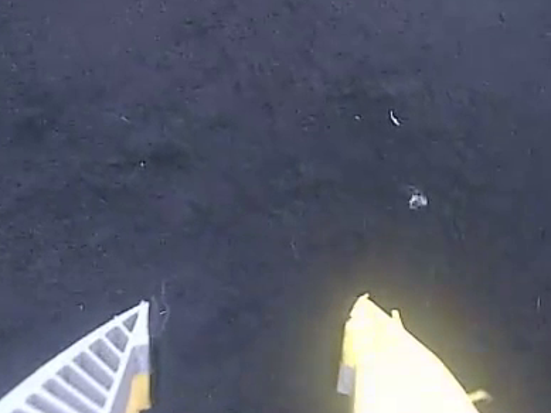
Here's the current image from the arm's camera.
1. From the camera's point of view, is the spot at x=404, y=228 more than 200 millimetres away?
Yes.
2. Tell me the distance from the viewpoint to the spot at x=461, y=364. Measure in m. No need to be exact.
0.26 metres.
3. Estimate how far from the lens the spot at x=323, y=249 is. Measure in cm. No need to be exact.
25 centimetres.
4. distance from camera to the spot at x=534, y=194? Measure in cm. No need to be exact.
31 centimetres.
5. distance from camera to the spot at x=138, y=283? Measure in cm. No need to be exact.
21 centimetres.
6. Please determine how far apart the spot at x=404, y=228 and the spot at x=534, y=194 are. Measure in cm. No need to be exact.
8 centimetres.
